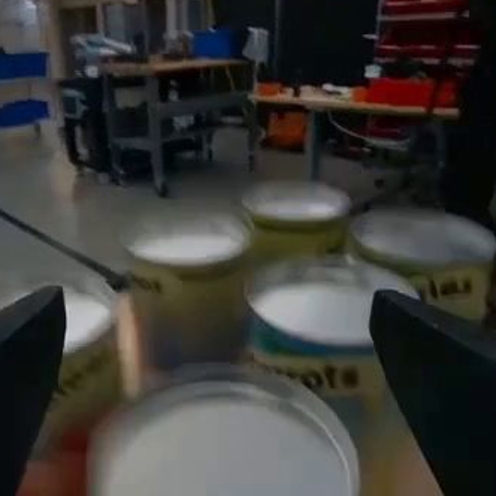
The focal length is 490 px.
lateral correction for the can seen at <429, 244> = Right.
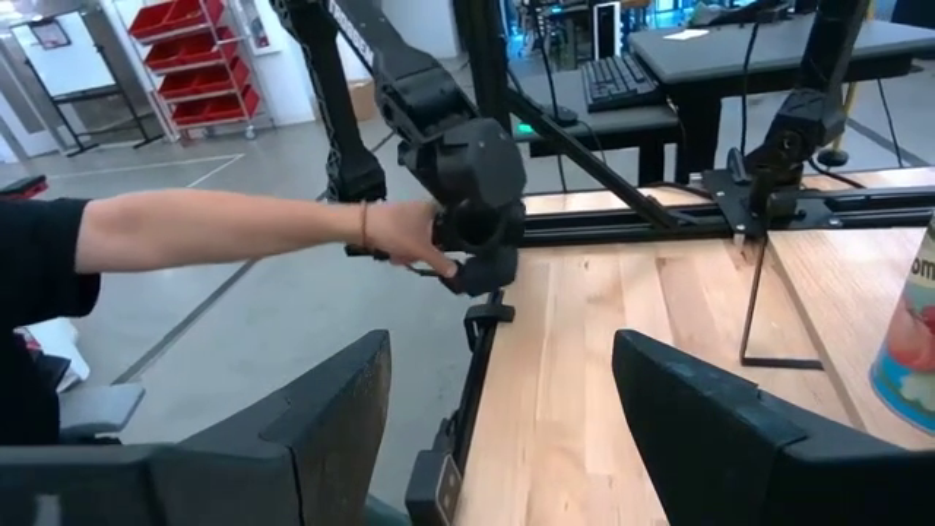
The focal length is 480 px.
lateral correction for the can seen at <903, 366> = Right.
